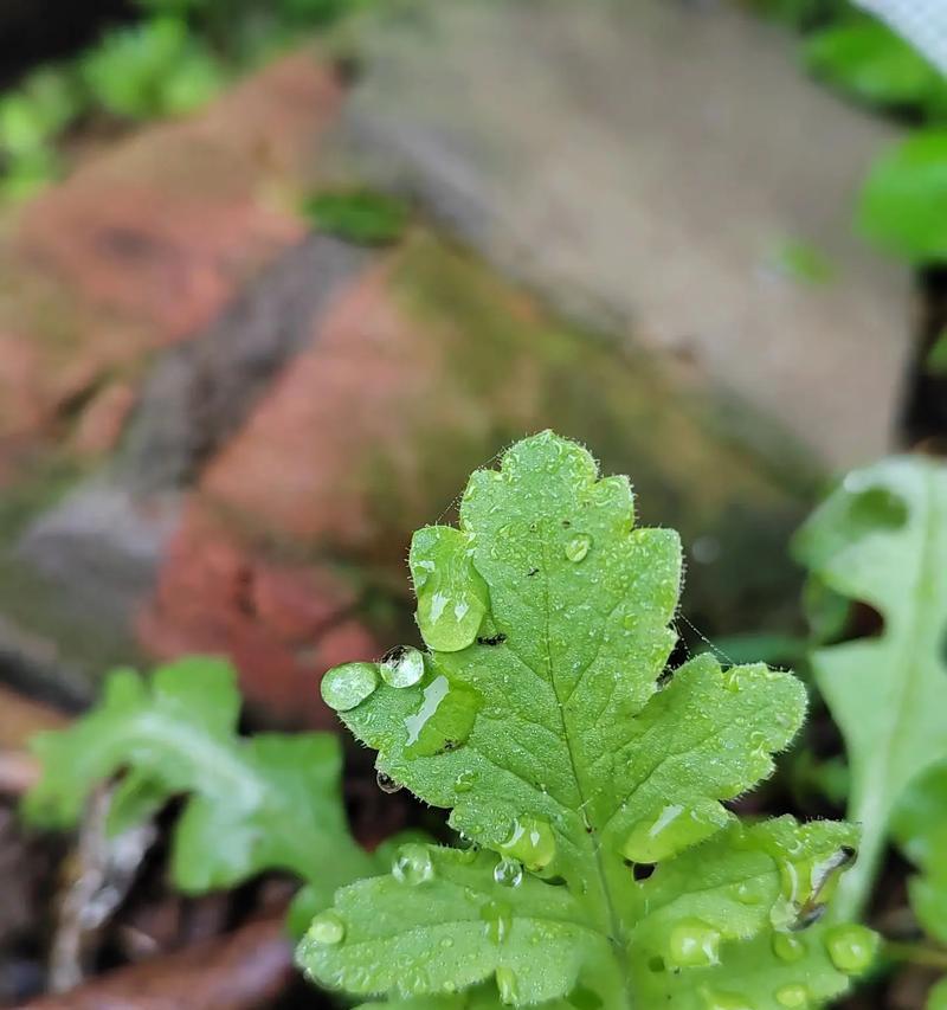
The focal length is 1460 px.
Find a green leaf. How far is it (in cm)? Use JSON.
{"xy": [214, 777], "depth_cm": 13.9}
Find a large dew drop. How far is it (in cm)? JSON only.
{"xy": [446, 589], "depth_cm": 11.0}
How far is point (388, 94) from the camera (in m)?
0.204
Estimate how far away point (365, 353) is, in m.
0.170
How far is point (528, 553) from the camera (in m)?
0.111
